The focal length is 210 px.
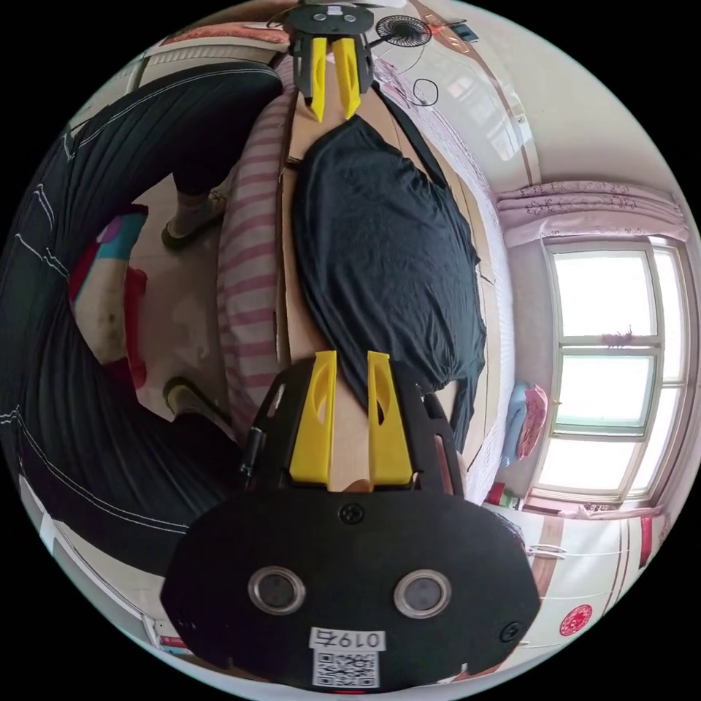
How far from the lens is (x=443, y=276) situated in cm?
56.4

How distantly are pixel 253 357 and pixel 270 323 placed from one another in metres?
0.069

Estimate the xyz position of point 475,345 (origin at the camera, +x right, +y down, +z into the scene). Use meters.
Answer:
(0.536, -0.045, 0.783)

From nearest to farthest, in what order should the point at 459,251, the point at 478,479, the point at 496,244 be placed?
the point at 459,251
the point at 478,479
the point at 496,244

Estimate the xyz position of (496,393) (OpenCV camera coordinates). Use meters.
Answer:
(1.001, 0.249, 1.184)

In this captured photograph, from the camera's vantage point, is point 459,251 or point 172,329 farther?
point 172,329

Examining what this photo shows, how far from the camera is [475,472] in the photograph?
1.123 m

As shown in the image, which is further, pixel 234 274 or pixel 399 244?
pixel 399 244

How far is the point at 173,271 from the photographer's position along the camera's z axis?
770 mm

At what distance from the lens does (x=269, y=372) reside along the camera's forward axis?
0.317m

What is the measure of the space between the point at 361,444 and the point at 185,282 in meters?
1.115

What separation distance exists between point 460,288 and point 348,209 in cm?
53.7

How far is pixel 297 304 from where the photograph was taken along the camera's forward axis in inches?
10.93

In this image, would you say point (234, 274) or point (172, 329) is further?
point (172, 329)

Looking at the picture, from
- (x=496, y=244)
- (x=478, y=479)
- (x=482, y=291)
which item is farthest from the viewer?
(x=496, y=244)

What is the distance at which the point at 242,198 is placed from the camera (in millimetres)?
286

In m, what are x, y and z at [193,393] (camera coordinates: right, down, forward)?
(-0.744, 0.180, 0.817)

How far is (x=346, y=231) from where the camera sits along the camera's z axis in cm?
32.2

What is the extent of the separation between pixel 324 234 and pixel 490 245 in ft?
5.819

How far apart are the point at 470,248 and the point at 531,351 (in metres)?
2.431

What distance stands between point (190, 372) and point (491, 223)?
268.8 centimetres

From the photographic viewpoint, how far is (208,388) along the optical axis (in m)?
0.927

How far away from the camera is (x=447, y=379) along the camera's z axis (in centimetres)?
53.3
